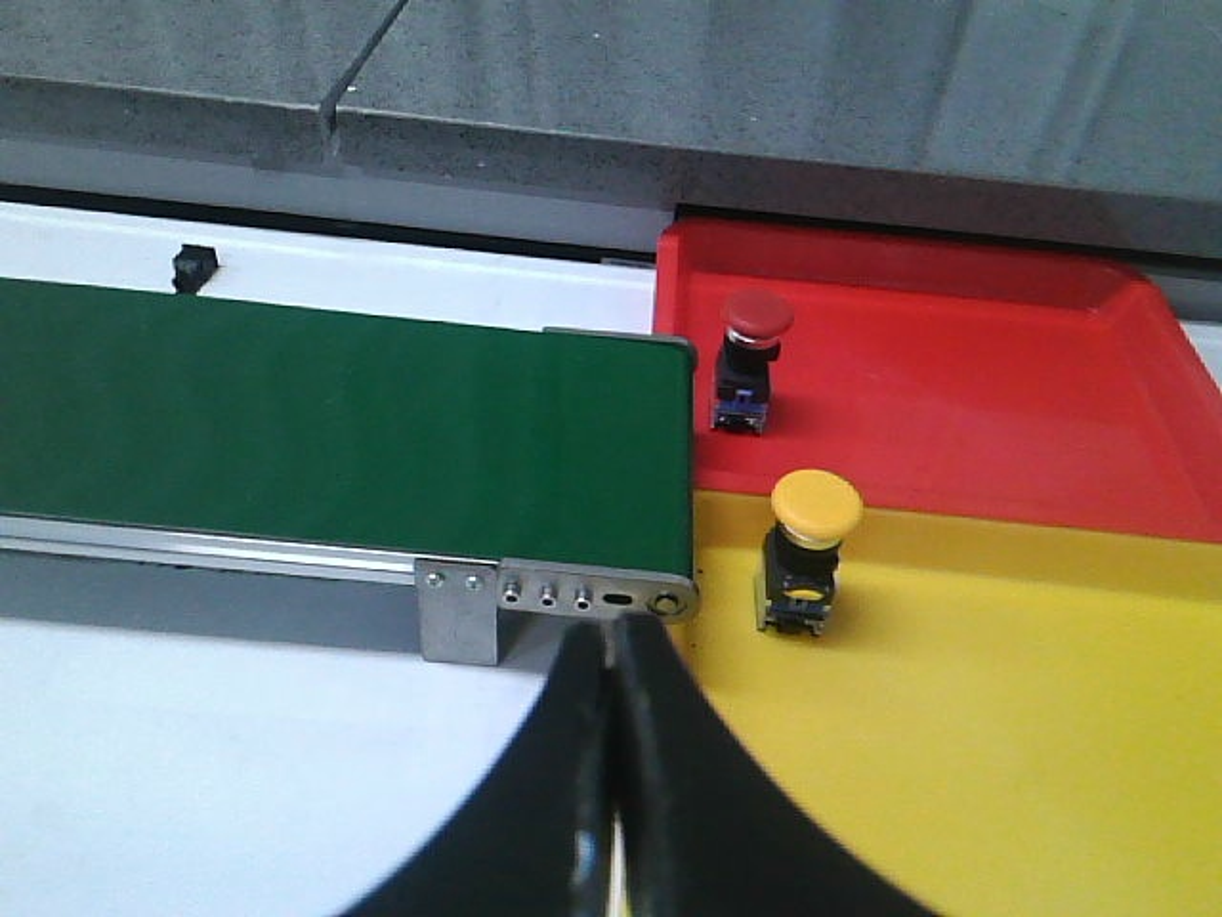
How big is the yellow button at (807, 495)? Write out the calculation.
True size: about 3.5 cm
Opposite edges: (787, 475), (845, 533)
Size in the image = sqrt((845 - 787)^2 + (533 - 475)^2) = 82 px
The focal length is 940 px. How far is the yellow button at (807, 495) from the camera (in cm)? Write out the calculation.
Distance = focal length * true size / size in the image = 940 * 3.5 / 82 = 40.1 cm
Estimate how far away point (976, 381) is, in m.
0.578
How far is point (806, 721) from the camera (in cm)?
40.1
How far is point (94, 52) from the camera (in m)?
0.617
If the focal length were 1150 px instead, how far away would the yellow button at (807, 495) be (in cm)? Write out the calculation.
Distance = focal length * true size / size in the image = 1150 * 3.5 / 82 = 49.1 cm
